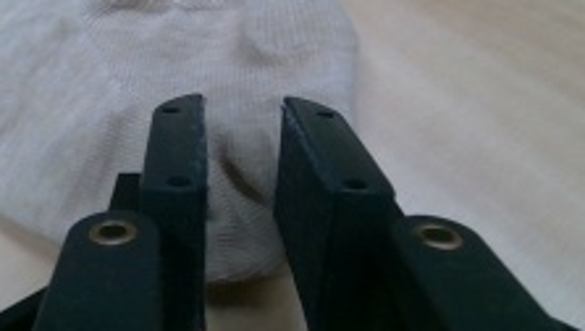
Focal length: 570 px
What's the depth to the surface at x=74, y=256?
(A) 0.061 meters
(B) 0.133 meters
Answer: A
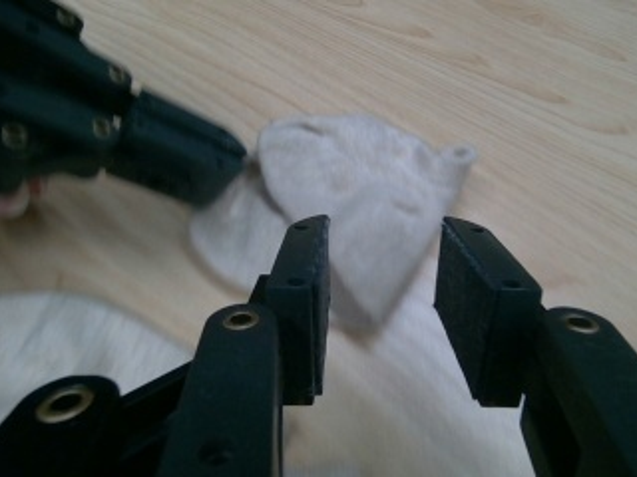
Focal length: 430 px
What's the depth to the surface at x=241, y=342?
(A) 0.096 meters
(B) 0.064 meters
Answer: B
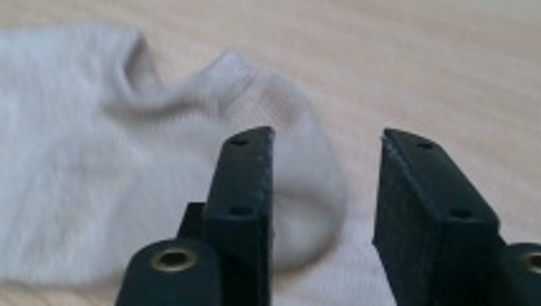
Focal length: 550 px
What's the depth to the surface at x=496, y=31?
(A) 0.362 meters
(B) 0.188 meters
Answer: B
